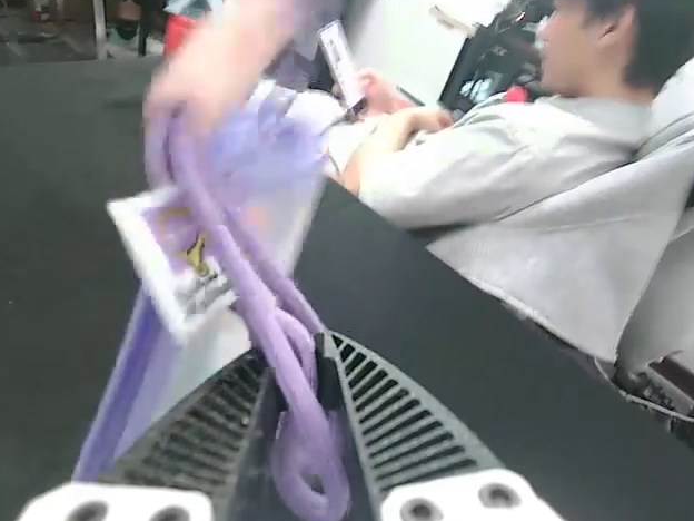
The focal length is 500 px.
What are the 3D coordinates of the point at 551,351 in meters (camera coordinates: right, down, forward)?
(0.203, 0.090, 0.507)

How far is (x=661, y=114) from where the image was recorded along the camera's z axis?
0.716 meters

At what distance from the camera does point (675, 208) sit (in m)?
0.592

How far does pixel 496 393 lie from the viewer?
0.448 metres

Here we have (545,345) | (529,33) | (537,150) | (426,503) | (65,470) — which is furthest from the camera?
(529,33)

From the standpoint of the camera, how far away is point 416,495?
7.4 cm

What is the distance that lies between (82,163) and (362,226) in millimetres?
298

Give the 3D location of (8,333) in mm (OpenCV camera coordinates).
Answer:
(-242, 52, 360)

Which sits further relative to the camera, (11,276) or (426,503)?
(11,276)

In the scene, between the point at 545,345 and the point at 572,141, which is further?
the point at 572,141

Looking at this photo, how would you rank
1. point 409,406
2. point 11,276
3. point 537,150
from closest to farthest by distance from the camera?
1. point 409,406
2. point 11,276
3. point 537,150

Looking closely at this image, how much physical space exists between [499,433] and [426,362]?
8.1cm

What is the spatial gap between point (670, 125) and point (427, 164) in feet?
1.072

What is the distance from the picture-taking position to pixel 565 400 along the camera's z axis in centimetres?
46.5

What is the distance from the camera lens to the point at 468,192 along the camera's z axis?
66.9cm

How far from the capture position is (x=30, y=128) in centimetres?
53.0

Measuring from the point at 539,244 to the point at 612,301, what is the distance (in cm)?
11.2

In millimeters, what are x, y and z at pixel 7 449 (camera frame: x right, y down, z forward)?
(-207, 115, 306)

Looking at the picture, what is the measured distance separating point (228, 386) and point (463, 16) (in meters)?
1.933

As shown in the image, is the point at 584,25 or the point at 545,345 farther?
the point at 584,25

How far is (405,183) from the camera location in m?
0.713

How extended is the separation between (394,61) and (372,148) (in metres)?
1.989

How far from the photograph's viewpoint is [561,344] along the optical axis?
2.132ft
